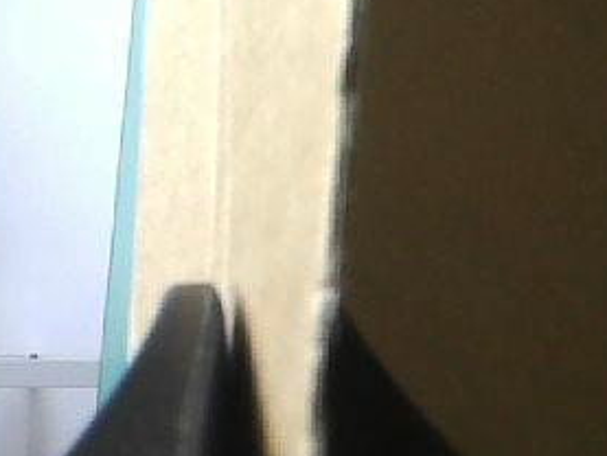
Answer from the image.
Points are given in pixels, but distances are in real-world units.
[INFO] point-to-point distance the point at column 187, row 329–the point at column 380, row 454: 2.6 cm
[INFO] the point at column 402, row 406 → the point at column 255, row 413 length: 1.2 cm
[INFO] estimated depth of the point at column 380, row 454: 8.4 cm
[INFO] the point at column 285, row 281 observed depth: 8.7 cm
[INFO] the point at column 329, row 435 z-depth: 8.6 cm
[INFO] depth at the point at column 255, row 413: 9.3 cm
[INFO] distance from the point at column 119, row 450 to the point at column 329, row 435: 1.6 cm
[INFO] the point at column 119, row 450 z distance from camera: 8.4 cm
